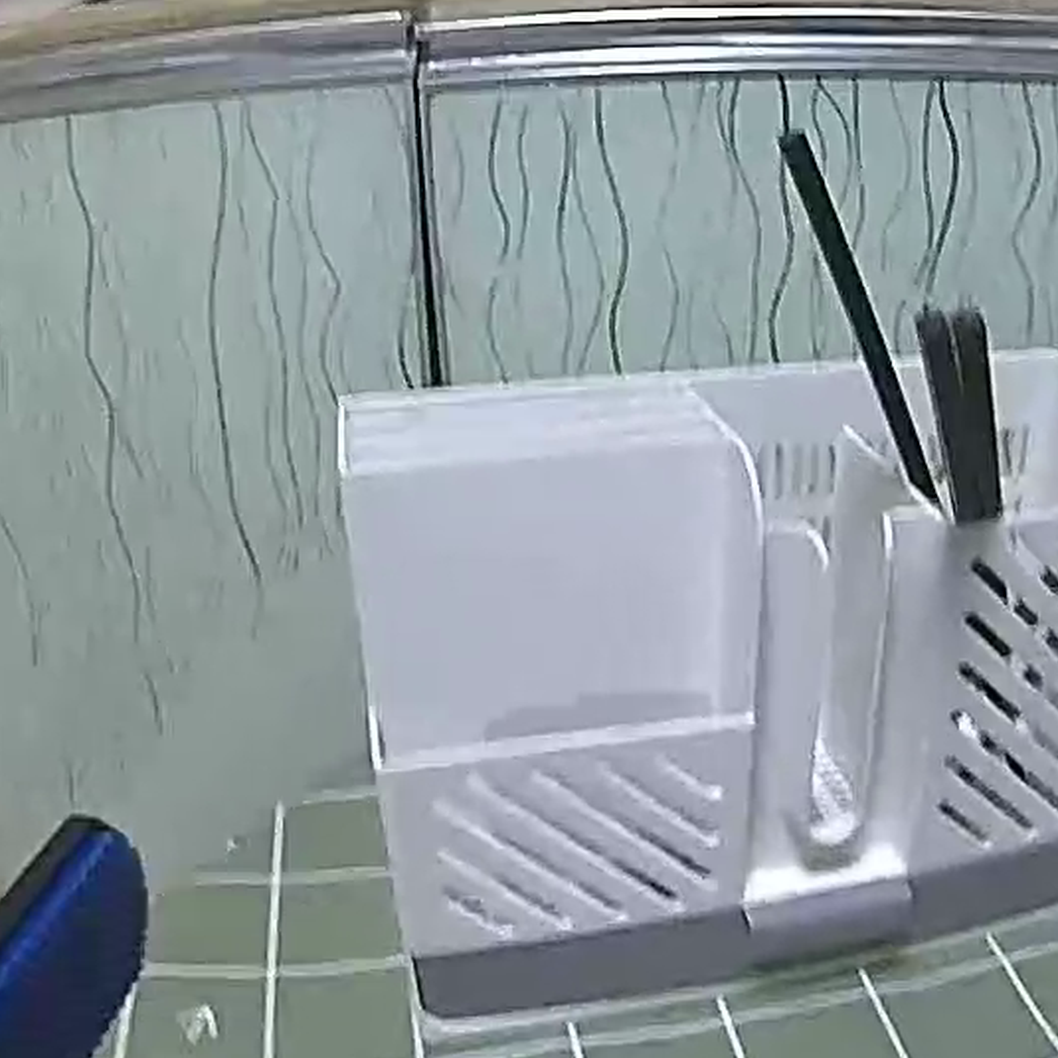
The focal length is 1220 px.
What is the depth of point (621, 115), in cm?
64.4
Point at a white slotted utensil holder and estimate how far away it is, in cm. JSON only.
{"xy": [699, 691], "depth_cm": 33.6}
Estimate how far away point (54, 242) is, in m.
0.68
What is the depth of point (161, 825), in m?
0.84
